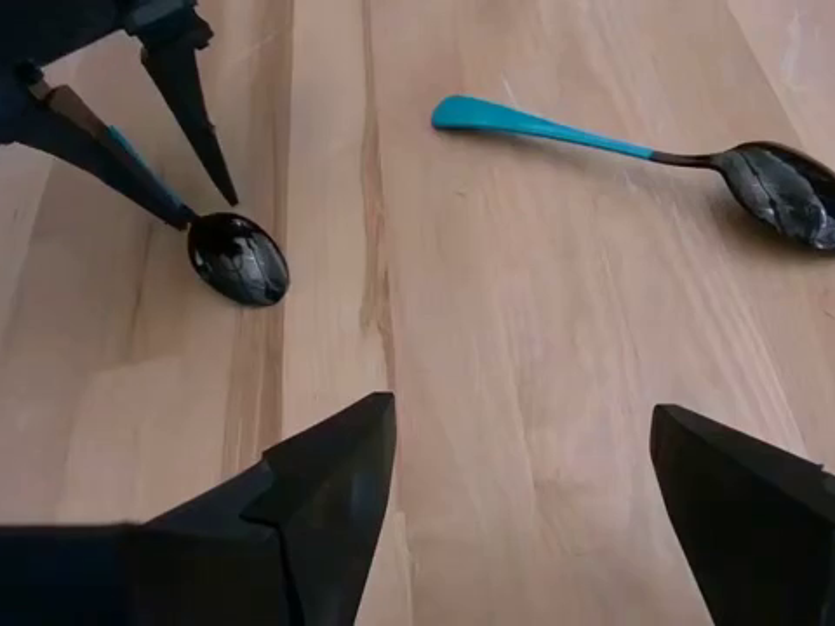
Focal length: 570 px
Is the list [the light-blue handle at [463, 113], the spoon at [788, 190]] already sorted by image x from largest to smallest, with x growing rightward?
[A] yes [B] no
Answer: B
To set a block down between the light-blue handle at [463, 113] and the spoon at [788, 190] in the image, which side of the spoon at [788, 190] should it go on, right or left?
[A] right [B] left
Answer: B
